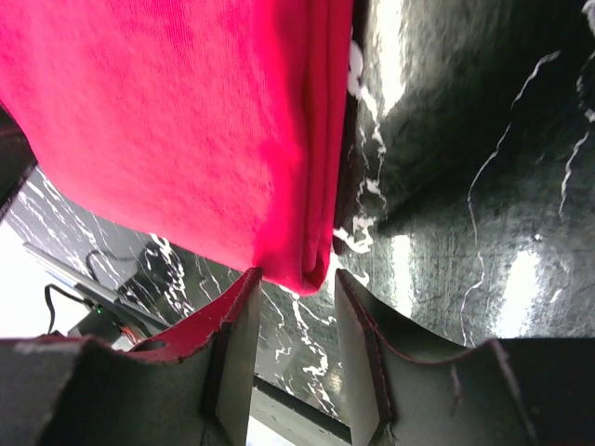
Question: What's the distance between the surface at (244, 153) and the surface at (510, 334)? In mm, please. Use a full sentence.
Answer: The straight-line distance between the surface at (244, 153) and the surface at (510, 334) is 121 millimeters.

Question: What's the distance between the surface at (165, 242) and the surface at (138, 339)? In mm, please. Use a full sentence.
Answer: The straight-line distance between the surface at (165, 242) and the surface at (138, 339) is 366 millimeters.

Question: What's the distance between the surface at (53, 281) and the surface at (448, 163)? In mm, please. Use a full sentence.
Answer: The straight-line distance between the surface at (53, 281) and the surface at (448, 163) is 917 millimeters.

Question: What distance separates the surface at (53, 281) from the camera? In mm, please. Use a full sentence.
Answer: The estimated depth of the surface at (53, 281) from the camera is 796 millimeters.

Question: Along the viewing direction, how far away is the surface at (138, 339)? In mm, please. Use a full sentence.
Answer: The photo places the surface at (138, 339) at a depth of 568 millimeters.

